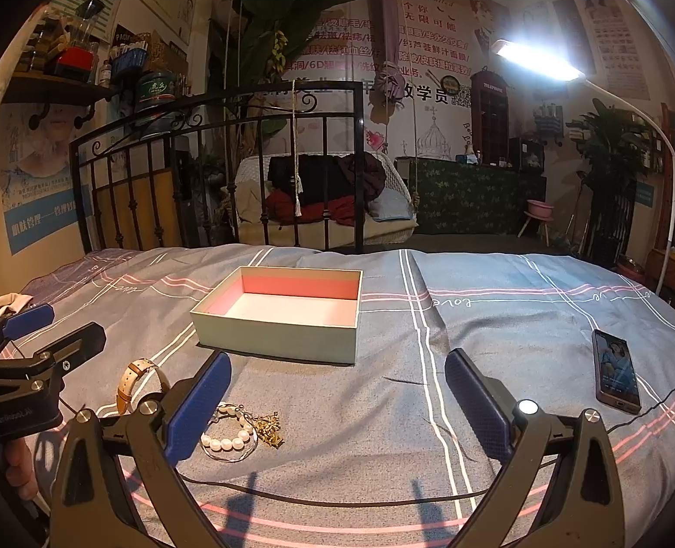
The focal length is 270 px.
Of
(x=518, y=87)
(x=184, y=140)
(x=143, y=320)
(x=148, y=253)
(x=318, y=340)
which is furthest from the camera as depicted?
(x=518, y=87)

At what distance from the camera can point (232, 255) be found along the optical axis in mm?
566

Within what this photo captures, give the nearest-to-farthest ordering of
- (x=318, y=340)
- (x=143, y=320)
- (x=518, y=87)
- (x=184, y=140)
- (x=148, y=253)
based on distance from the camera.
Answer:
1. (x=318, y=340)
2. (x=143, y=320)
3. (x=148, y=253)
4. (x=184, y=140)
5. (x=518, y=87)

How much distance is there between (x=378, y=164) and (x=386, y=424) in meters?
1.873

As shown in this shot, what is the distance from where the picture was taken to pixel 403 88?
6.523ft

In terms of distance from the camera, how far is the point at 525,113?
2.296 meters

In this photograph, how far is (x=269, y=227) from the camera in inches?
56.74

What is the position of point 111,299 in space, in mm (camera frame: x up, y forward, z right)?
(-50, 383, -444)

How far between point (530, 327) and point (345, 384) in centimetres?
26.0

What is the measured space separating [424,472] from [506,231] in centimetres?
303.7

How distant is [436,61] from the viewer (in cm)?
211.8

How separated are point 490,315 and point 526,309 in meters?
0.077

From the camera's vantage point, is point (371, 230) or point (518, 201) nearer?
point (371, 230)

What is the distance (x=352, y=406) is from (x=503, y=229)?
2.965 m

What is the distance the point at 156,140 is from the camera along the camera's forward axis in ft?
2.421

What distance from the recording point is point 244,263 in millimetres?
520

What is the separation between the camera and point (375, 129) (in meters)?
2.402

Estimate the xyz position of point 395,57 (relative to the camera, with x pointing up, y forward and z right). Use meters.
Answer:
(2.047, 1.867, 0.553)

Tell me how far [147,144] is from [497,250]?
256.0 centimetres

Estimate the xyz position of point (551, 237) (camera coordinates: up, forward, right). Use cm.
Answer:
(41.5, 227.8, 240.3)

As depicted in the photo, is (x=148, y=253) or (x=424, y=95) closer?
(x=148, y=253)

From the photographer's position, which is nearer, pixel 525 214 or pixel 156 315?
pixel 156 315

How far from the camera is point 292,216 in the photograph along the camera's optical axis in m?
1.434
